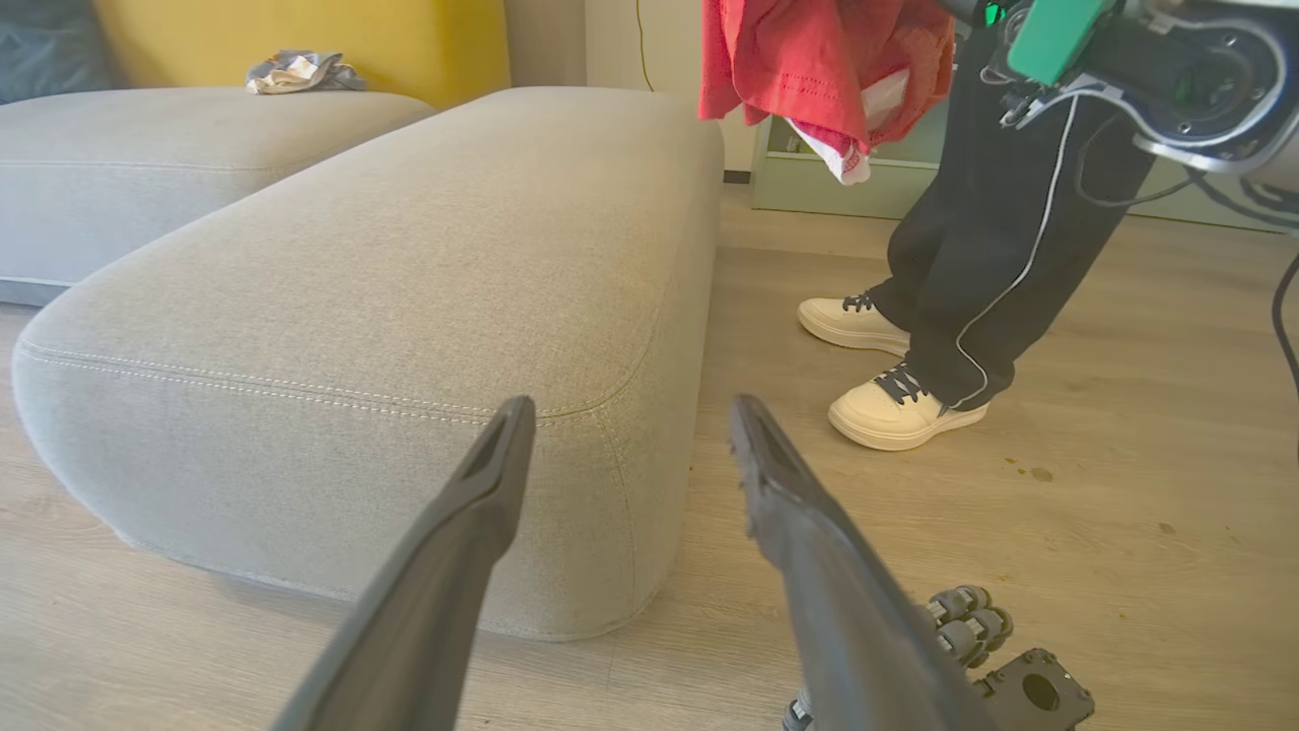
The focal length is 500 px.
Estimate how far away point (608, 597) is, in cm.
39.3
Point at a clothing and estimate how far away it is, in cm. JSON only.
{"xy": [796, 52], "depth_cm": 23.0}
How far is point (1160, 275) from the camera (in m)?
1.32
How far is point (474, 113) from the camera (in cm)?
81.1
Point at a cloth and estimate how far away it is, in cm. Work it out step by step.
Pixel: (290, 72)
Endpoints: (248, 73), (353, 68)
Apparent size = √((353 − 248)² + (73 − 68)²) = 105 px
Physical size ≈ 19.1 cm
Depth = focal length × physical size / apparent size = 500 × 19.1 / 105 = 91.0 cm
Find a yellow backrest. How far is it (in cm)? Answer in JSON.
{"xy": [426, 47], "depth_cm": 102.8}
